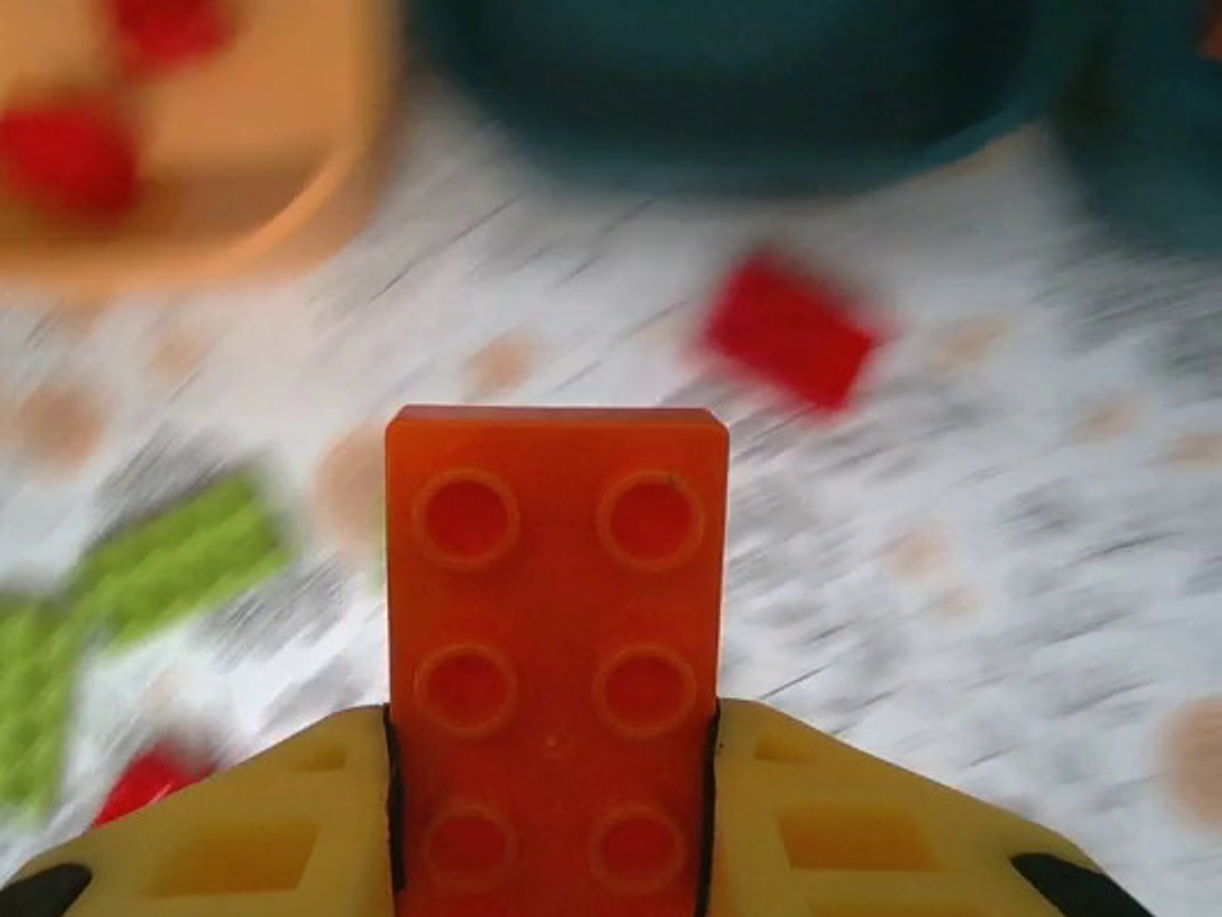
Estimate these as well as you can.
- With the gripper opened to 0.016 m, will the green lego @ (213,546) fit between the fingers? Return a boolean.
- False
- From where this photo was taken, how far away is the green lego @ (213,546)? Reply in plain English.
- 0.265 m.
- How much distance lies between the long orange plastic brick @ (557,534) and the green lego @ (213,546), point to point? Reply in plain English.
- Just about 0.212 m.
